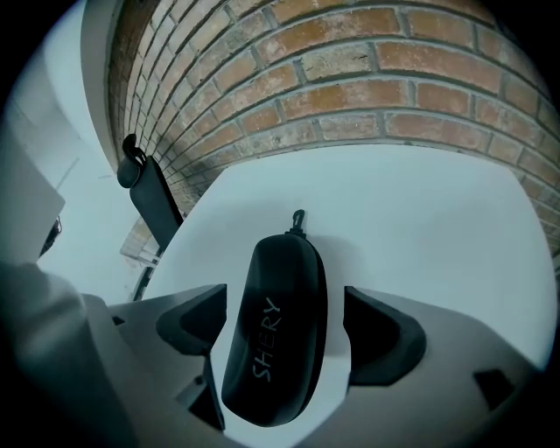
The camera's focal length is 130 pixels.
Q1. Let me know the depth of point 234,313. I need it in m.
A1. ~0.142 m

Q2. Checking: how far is point 192,192 from my camera right now? I need it in m.
A2. ~0.771 m

Q3. please estimate depth for point 187,172
I need it in m.
A3. ~0.579 m

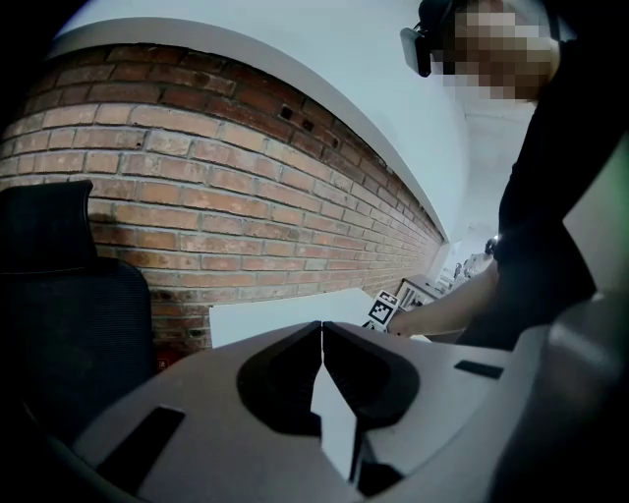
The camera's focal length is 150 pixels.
Q4. Let me know the depth of the brick wall located at 196,195. I need it in m.
A4. ~0.296 m

Q5. Checking: how far is point 343,250 from my camera right now? I need it in m.
A5. ~0.698 m

Q6. please estimate depth for point 426,272
I need it in m.
A6. ~2.333 m

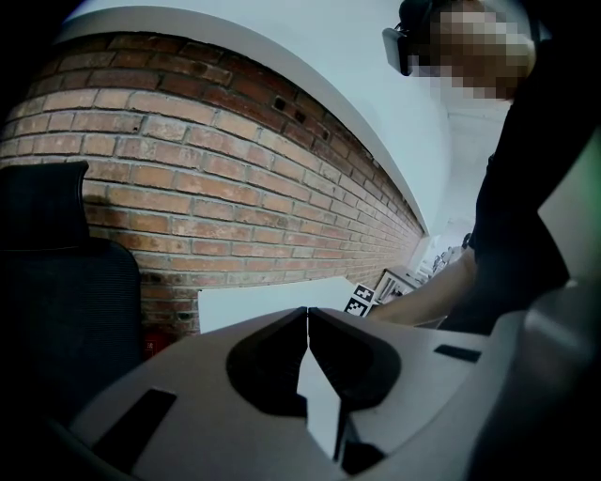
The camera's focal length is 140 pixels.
Q7. Let me know the depth of the brick wall located at 236,187. I need it in m.
A7. ~0.364 m

Q8. Checking: how far is point 221,320 from my camera right now? I need it in m.
A8. ~0.340 m

Q9. please estimate depth for point 299,171
I need it in m.
A9. ~0.452 m

